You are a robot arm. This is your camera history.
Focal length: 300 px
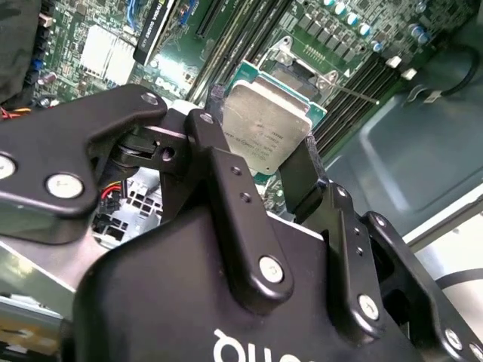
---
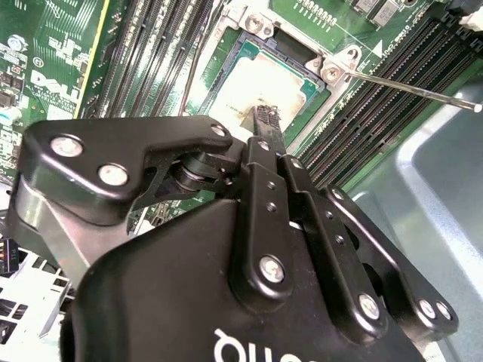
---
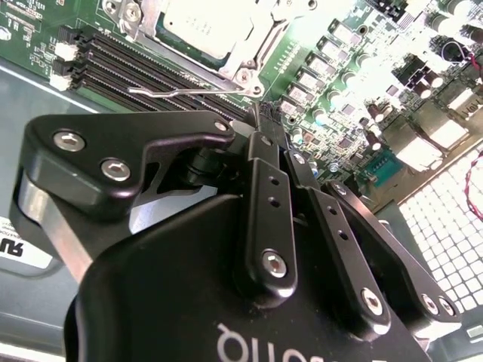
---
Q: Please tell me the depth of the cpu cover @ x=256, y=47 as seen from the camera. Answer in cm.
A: 16.8 cm
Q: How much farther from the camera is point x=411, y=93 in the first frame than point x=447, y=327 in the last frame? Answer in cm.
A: 18.6 cm
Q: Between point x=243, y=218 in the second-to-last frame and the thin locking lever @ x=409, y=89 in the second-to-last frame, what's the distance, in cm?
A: 8.6 cm
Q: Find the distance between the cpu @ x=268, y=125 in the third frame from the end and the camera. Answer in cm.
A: 14.4 cm
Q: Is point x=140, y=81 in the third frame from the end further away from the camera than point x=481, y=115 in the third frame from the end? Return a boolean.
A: true
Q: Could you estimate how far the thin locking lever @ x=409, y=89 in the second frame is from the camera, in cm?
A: 11.5 cm
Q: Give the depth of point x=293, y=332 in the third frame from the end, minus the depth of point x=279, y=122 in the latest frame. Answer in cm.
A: -9.3 cm
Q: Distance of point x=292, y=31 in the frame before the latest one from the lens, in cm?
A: 14.2 cm
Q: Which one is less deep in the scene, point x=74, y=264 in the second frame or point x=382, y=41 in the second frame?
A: point x=74, y=264 in the second frame
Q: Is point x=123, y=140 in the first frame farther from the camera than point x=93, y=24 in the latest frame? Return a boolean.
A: false
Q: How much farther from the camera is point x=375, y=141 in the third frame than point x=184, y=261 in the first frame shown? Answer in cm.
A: 13.3 cm
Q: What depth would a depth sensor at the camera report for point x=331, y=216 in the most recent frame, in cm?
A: 9.9 cm
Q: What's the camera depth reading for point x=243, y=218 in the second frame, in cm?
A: 8.2 cm
